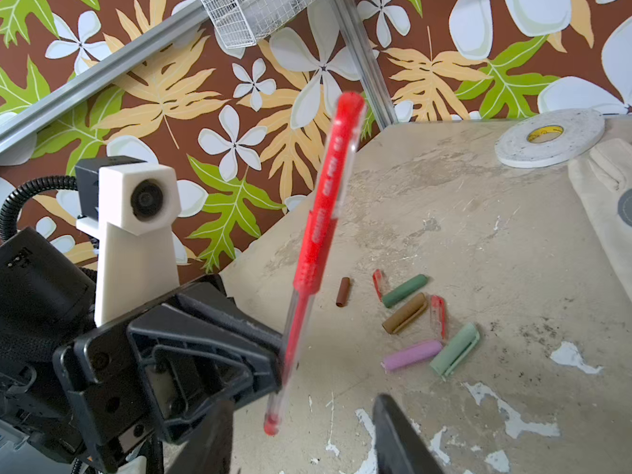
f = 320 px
> depth from camera for the counter at (534, 269)
[mm] Just the number.
336
> What distance is point (411, 120) from the camera at (mm)? Just the number.
805
> How long would a straight line from the counter at (534, 269) to point (510, 229) be (mm)? Just the number.
65
> From the camera, how far is point (500, 336) (mm)? Just the number.
305
> Which is the more faraway one, point (163, 66) or point (421, 108)?
point (421, 108)
> Roughly how far is point (525, 215) from point (411, 120) in the actual scene (mm)? Just the number.
481
